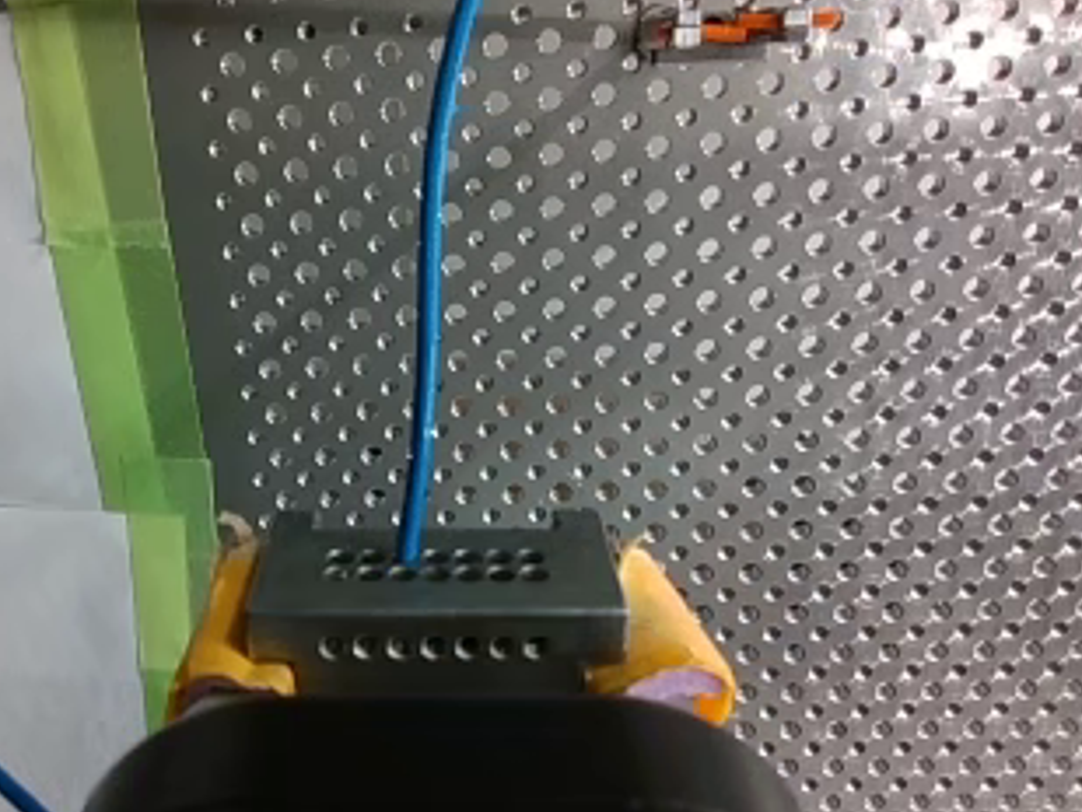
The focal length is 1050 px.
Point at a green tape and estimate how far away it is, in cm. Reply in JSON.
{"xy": [82, 54], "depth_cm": 40.6}
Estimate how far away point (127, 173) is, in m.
0.420
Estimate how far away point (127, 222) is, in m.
0.427
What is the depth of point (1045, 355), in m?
0.415
